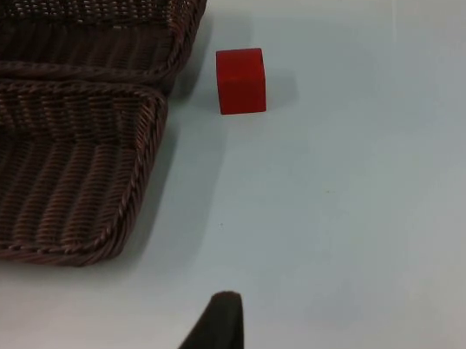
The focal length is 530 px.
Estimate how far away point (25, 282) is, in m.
0.448
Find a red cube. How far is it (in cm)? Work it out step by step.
Pixel: (240, 81)
Endpoints: (239, 50), (243, 113)
Apparent size = sqrt((243 - 239)**2 + (113 - 50)**2) = 63 px
True size ~ 6.6 cm
Distance = focal length * true size / apparent size = 530 * 6.6 / 63 = 55.5 cm
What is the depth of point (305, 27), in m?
0.675
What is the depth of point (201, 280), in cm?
44.3
